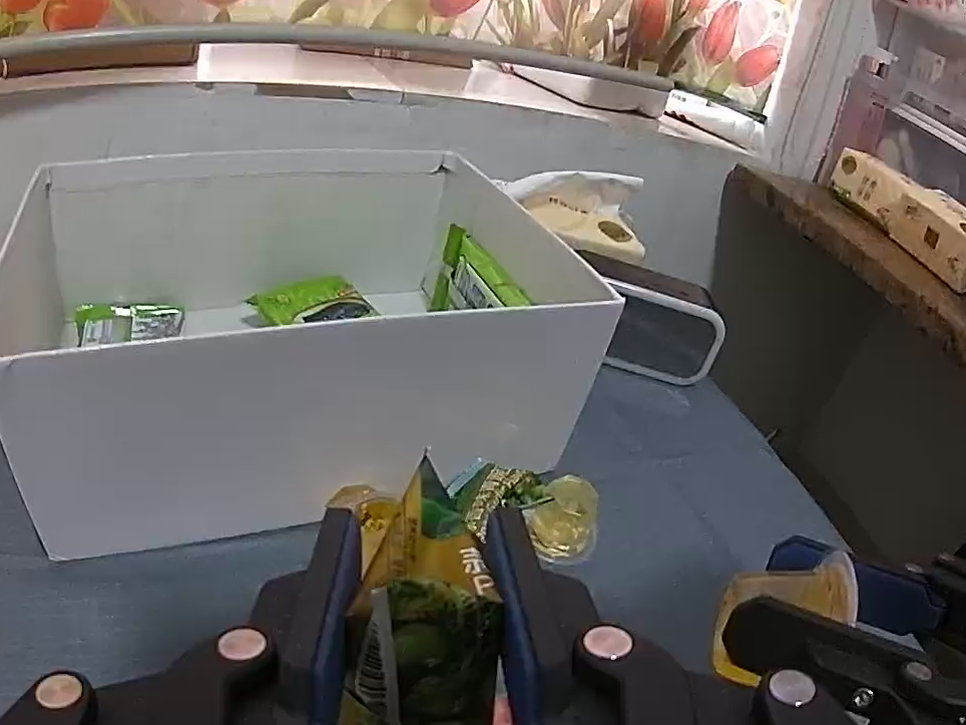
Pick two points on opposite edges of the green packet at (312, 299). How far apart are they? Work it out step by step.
Real size ~ 7.6 cm
Edges: (251, 305), (361, 295)
Size in the image = sqrt((361 - 251)**2 + (305 - 295)**2) = 110 px
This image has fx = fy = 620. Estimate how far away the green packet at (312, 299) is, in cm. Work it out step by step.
Distance = focal length * real size / size in the image = 620 * 7.6 / 110 = 42.8 cm
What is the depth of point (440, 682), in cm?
9.3
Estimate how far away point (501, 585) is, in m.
0.098
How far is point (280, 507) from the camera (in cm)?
28.2
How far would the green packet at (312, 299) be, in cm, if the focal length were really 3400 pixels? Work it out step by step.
Distance = focal length * real size / size in the image = 3400 * 7.6 / 110 = 234.9 cm
